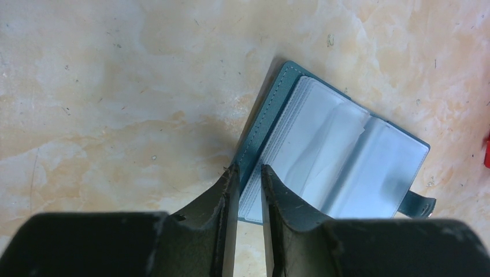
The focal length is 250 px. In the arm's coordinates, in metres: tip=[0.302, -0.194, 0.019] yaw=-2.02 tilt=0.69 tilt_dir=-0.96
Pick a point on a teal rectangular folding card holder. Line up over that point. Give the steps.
Teal rectangular folding card holder: pixel (335, 156)
Where the gripper would land: (246, 168)
Error right in the image ≈ 0.065 m
Error up in the image ≈ 0.000 m
Image right, in the arm's axes = (cos(yaw), sin(yaw)) = (cos(-2.02), sin(-2.02)) = (-0.434, -0.901)
Image up, in the arm's axes = (-sin(yaw), cos(yaw)) = (0.901, -0.434)
Move = error right × image right + error up × image up = 0.065 × (-0.434, -0.901) + 0.000 × (0.901, -0.434) = (-0.028, -0.059) m
Target = tip + move = (0.302, -0.194) + (-0.028, -0.059) = (0.274, -0.253) m
Length of the move = √((-0.028)² + (-0.059)²) = 0.065 m
Already lined up (within 0.02 m)? 0.065 ≥ 0.02, so no
